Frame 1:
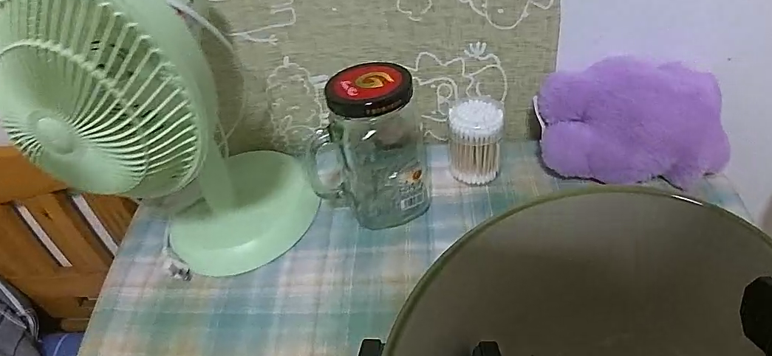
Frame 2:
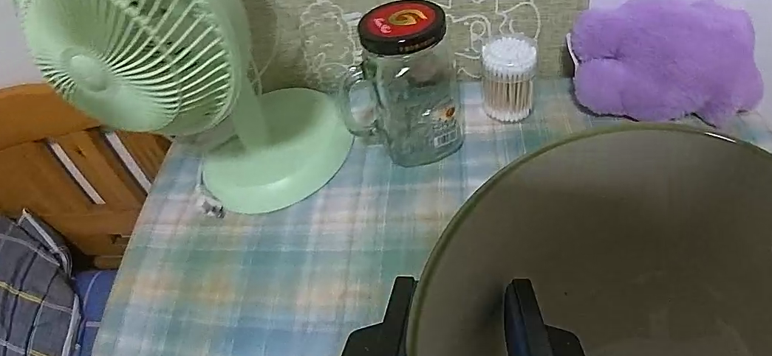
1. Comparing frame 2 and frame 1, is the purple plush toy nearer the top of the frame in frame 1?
No
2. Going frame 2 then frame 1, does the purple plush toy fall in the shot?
Yes
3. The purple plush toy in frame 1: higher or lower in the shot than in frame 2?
Lower
